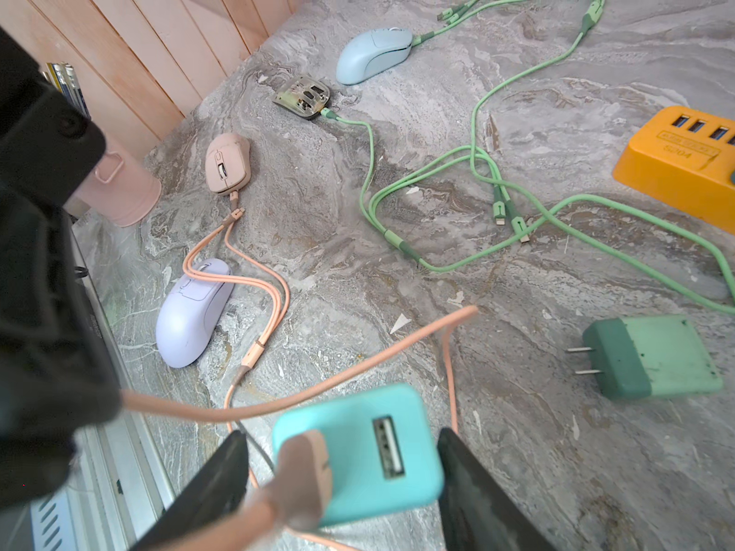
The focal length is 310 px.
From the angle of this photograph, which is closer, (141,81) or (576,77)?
(576,77)

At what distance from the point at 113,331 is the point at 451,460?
1.399 feet

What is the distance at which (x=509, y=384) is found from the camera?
8.67 inches

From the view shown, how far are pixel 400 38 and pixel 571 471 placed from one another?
45.7cm

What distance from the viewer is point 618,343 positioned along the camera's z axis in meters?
0.193

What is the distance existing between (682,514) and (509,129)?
0.290 meters

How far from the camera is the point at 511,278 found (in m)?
0.252

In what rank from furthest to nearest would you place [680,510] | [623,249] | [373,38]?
[373,38] → [623,249] → [680,510]

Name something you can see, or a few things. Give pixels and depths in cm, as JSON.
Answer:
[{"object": "teal plastic charger cube", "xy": [415, 458], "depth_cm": 7.8}, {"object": "wall", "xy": [135, 72], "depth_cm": 50.0}, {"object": "pink wireless mouse", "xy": [228, 165], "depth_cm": 38.8}]

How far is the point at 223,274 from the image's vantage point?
0.311 meters

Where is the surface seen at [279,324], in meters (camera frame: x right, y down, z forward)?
(-0.086, 0.044, 0.291)

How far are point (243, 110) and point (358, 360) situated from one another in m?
0.444

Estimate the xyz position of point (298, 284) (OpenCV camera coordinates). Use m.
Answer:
(-0.071, 0.008, 0.306)

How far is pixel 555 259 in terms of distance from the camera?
0.249 meters

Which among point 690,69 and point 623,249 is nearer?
point 623,249

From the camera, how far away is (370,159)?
35.6 cm

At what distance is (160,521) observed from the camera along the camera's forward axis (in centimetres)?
5.9

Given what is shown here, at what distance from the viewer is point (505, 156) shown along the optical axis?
1.000ft
